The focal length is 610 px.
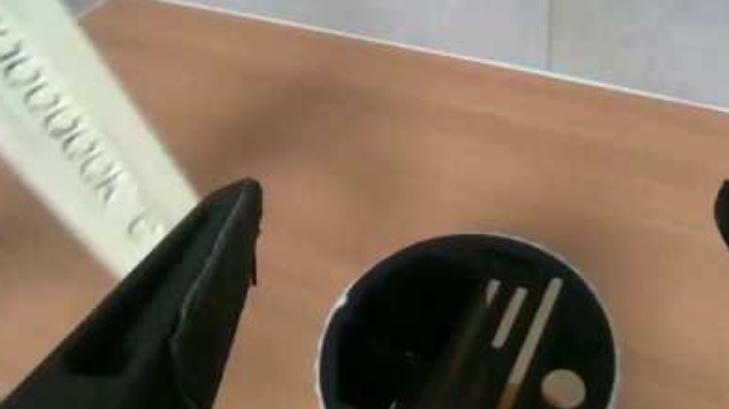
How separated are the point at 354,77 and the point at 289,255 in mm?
297

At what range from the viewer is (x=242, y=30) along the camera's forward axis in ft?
3.163

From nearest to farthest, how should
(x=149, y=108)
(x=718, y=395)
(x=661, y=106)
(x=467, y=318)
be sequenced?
(x=467, y=318) < (x=718, y=395) < (x=661, y=106) < (x=149, y=108)

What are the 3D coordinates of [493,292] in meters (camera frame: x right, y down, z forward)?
(0.071, 0.048, 0.324)

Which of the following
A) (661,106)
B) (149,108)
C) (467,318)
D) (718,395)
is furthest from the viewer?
(149,108)

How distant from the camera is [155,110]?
2.964 ft

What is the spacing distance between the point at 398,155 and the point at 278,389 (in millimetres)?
322

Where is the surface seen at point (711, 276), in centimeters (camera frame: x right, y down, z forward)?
(32.5, 6.7, 52.9)

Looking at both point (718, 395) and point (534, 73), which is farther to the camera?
point (534, 73)

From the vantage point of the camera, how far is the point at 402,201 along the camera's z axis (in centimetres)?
68.7

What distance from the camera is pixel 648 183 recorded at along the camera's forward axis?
2.051 feet

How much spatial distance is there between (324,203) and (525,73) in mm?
307

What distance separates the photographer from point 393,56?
84.3 cm

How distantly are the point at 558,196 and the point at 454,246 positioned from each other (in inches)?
13.41

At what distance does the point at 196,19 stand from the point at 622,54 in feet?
2.204

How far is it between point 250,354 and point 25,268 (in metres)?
0.323

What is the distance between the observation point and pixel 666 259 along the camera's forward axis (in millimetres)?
553

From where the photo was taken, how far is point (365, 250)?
2.104 feet

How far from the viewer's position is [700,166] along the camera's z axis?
0.624m

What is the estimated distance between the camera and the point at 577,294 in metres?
0.309

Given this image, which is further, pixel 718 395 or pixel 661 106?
pixel 661 106

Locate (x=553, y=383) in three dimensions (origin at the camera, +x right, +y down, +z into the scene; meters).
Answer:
(0.091, 0.087, 0.283)

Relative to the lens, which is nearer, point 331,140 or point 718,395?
point 718,395
